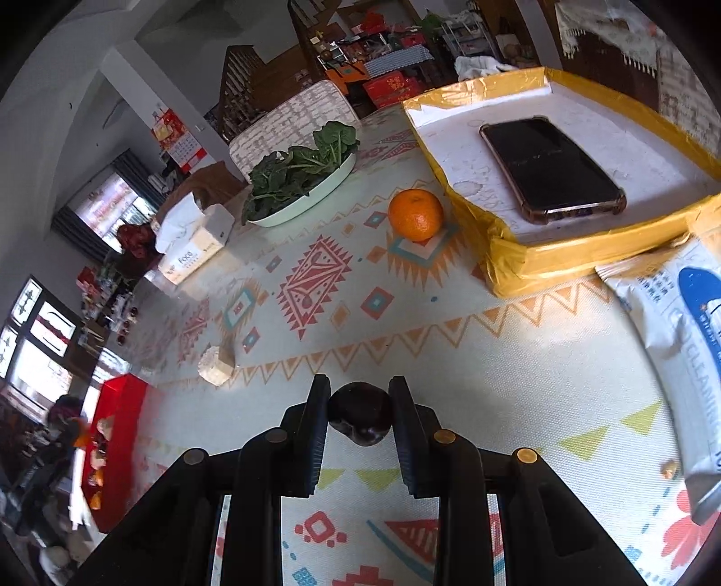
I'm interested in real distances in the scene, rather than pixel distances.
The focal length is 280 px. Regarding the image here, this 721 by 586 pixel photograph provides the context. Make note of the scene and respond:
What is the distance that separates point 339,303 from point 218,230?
321mm

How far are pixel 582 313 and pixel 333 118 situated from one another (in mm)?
835

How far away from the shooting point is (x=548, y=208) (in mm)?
126

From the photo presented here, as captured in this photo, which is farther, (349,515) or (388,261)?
(388,261)

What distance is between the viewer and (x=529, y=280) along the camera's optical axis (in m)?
0.106

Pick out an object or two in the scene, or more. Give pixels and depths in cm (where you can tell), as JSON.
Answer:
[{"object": "dark round fruit", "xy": [360, 413], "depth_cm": 10.5}, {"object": "tissue box", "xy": [194, 243], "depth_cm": 37.8}, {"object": "phone", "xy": [552, 169], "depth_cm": 13.9}, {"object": "yellow box", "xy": [532, 257], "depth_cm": 9.0}, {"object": "wipes packet", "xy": [689, 342]}]

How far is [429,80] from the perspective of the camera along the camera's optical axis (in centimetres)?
222.5

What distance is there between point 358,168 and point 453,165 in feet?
0.451

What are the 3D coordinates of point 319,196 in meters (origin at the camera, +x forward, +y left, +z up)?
(0.295, 0.042, 0.130)

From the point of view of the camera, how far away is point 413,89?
1.642 meters

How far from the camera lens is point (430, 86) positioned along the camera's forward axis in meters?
2.157

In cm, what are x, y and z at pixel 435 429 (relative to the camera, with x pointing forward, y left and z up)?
(8.4, -2.7, -3.9)

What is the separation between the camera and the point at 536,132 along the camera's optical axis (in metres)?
0.168

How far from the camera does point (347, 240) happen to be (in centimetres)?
22.9

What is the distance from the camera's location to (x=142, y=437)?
237mm

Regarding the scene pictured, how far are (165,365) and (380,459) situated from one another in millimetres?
312

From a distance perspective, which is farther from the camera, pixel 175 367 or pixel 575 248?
pixel 175 367

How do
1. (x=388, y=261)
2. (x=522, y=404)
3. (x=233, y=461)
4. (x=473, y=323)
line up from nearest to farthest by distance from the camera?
1. (x=233, y=461)
2. (x=522, y=404)
3. (x=473, y=323)
4. (x=388, y=261)
